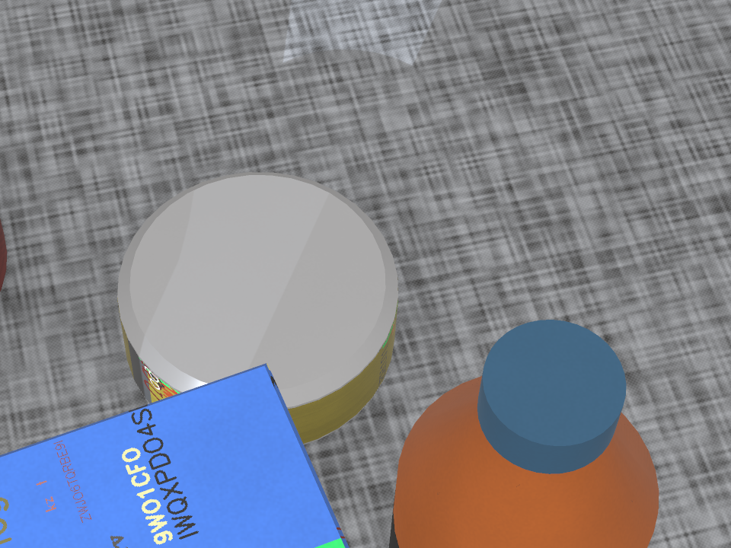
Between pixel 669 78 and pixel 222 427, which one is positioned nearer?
pixel 222 427

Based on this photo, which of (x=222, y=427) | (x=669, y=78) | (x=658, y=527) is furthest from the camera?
(x=669, y=78)

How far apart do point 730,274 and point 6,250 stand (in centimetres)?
23.6

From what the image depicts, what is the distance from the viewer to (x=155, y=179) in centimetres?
59.6

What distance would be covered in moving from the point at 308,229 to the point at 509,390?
0.19 meters

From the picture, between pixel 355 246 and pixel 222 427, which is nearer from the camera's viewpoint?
pixel 222 427

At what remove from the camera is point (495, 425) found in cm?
36.8

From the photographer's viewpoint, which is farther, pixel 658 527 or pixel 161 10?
pixel 161 10

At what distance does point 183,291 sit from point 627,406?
14.3 cm

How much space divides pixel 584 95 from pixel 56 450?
35.2 cm

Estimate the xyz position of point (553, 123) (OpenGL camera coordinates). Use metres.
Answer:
(0.065, 0.052, -0.614)

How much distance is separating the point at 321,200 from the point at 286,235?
0.02 meters

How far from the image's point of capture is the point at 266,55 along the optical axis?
2.053ft

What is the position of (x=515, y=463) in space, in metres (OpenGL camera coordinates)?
(0.031, -0.040, -0.373)

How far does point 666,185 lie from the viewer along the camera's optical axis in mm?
602

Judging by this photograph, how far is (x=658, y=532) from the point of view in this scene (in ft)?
1.75

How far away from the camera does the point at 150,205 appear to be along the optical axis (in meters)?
0.59

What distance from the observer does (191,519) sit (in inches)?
11.87

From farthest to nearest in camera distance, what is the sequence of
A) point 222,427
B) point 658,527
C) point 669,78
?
point 669,78 → point 658,527 → point 222,427

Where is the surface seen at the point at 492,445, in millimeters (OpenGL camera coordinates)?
(27, -36, -376)

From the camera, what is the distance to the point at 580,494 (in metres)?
0.38

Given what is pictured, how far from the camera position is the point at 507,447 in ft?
1.22

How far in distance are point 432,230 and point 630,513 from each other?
207mm
